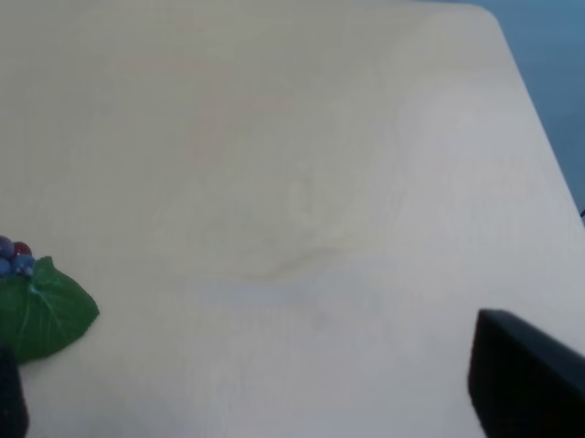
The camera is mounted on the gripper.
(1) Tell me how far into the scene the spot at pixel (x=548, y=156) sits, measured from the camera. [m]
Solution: Approx. 0.501 m.
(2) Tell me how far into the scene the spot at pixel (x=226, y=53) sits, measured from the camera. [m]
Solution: Approx. 0.546 m.
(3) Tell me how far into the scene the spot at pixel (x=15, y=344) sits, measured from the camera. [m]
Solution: Approx. 0.340 m.
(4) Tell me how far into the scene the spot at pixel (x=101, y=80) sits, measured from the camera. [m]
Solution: Approx. 0.513 m.
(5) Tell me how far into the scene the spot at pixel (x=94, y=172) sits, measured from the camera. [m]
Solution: Approx. 0.454 m.
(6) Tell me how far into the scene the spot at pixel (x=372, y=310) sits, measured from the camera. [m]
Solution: Approx. 0.403 m.
